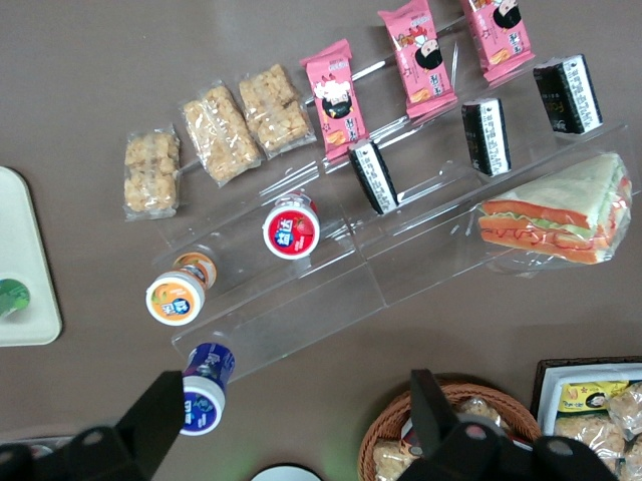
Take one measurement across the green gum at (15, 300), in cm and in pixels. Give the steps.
True size ≈ 4.6 cm
Endpoints: (15, 280), (15, 312)
Size in pixels = 312 - 280 = 32 px
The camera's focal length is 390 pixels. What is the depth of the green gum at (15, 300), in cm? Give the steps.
Depth = focal length · true size / size in pixels = 390 · 4.6 / 32 = 56.1 cm
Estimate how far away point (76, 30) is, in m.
0.471
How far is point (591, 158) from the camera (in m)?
0.373
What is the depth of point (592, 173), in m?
0.340
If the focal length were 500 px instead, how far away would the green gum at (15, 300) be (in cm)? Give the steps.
Depth = focal length · true size / size in pixels = 500 · 4.6 / 32 = 71.9 cm
